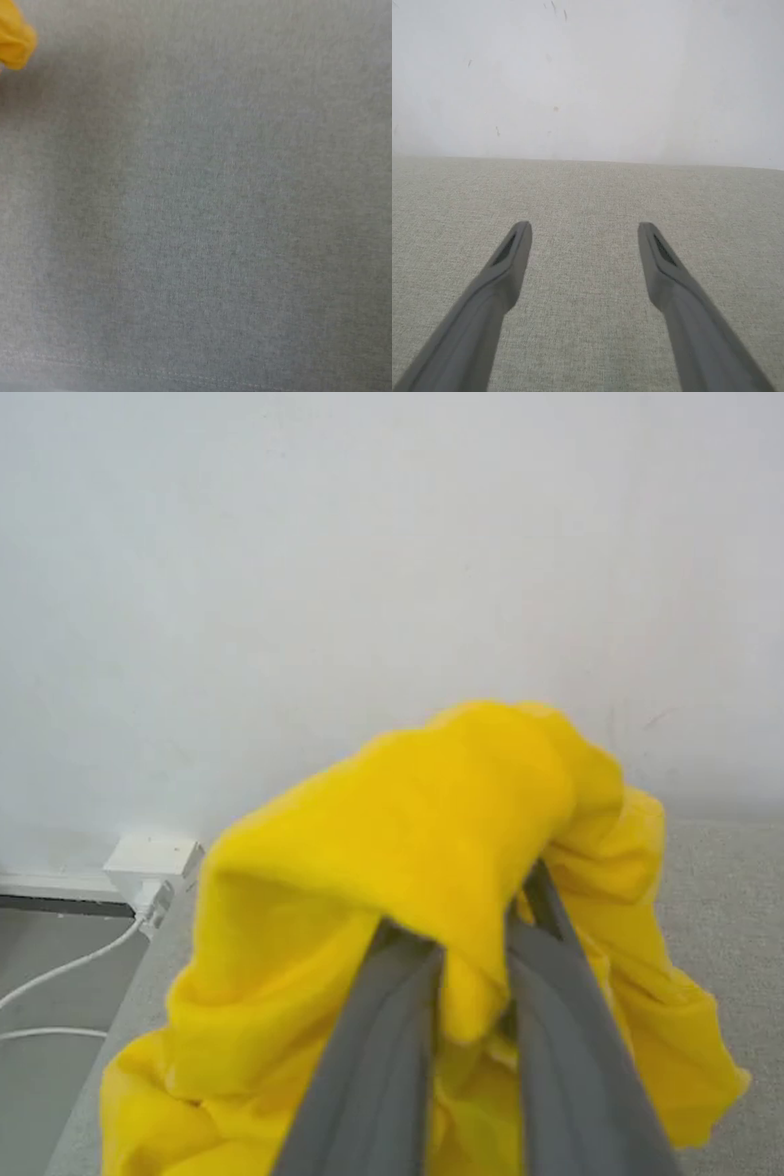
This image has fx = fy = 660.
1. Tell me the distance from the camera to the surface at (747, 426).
It's about 0.33 m away.
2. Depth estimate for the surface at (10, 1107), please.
The camera is 0.74 m from the surface at (10, 1107).
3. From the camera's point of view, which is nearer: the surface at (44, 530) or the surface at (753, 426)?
The surface at (753, 426), by the look of it.
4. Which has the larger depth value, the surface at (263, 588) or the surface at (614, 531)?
The surface at (263, 588) sits farther back.
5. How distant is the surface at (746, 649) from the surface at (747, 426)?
The distance is about 0.15 m.
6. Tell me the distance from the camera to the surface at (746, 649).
The depth is 0.43 m.
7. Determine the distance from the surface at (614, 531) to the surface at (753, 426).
Approximately 0.10 m.
